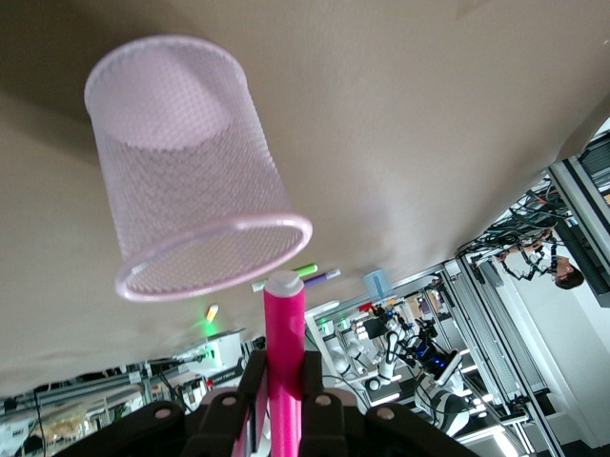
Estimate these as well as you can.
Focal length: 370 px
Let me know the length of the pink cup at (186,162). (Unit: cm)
12.6 cm

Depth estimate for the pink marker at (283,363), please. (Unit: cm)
14.4 cm

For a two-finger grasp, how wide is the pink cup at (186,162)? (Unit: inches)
2.7 in

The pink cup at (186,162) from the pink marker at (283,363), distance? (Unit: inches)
3.4 in

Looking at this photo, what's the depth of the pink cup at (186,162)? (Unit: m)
0.137 m

